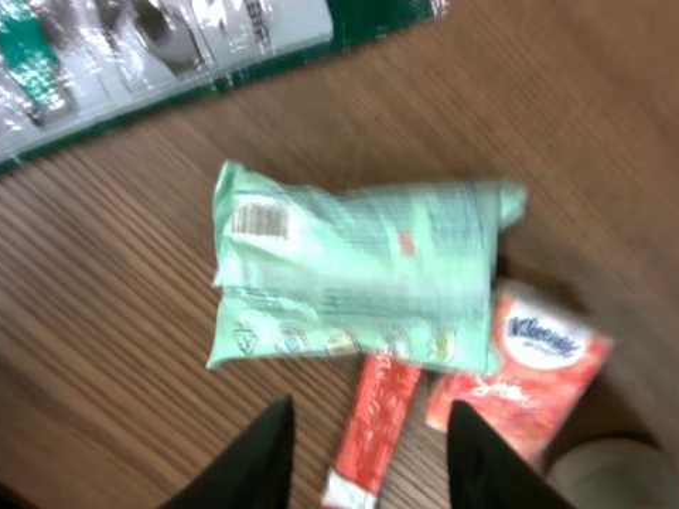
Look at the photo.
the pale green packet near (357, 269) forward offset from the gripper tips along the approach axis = 3.2 inches
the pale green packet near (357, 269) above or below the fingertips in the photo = above
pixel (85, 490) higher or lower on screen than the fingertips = lower
